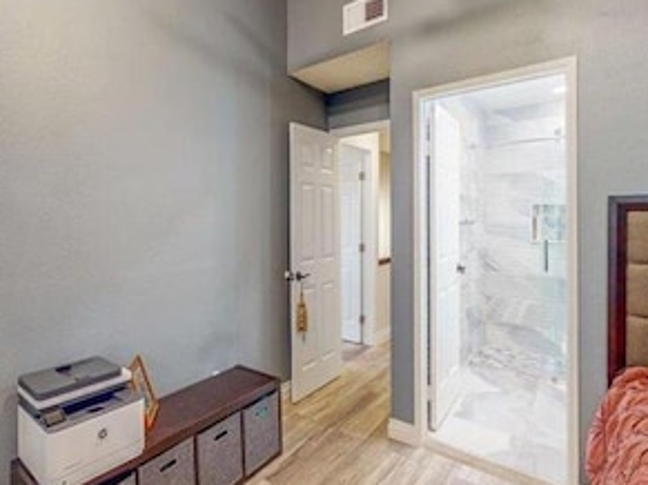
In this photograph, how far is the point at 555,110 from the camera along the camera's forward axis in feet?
13.3

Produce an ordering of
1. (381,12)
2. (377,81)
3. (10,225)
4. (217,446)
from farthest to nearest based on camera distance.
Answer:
1. (377,81)
2. (381,12)
3. (217,446)
4. (10,225)

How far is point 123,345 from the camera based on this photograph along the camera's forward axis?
202 centimetres

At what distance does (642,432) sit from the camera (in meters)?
1.63

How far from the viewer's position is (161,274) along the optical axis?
2.21m

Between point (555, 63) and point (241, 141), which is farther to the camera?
point (241, 141)

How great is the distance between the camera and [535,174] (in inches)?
168

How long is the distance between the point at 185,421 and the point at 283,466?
0.74 m

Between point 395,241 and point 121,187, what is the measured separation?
1.68 meters

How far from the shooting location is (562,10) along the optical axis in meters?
2.23

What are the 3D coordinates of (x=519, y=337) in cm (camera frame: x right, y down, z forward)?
(168, 84, 446)

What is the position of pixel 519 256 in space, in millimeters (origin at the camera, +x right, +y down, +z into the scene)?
(1692, 102, 4420)

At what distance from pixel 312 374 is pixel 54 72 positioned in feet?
8.80

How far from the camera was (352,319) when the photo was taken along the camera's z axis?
14.9ft

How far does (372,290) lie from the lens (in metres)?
4.50

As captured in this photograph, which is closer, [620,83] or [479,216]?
[620,83]

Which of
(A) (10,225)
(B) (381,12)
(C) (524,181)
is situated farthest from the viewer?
(C) (524,181)

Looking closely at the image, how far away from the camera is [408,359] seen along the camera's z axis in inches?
110

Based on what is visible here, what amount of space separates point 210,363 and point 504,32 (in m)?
2.40

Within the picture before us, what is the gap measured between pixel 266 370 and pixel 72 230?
1702mm

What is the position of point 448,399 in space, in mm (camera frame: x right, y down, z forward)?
(773, 1055, 3267)

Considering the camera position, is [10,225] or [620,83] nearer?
[10,225]

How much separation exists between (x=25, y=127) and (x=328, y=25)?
2.09 m
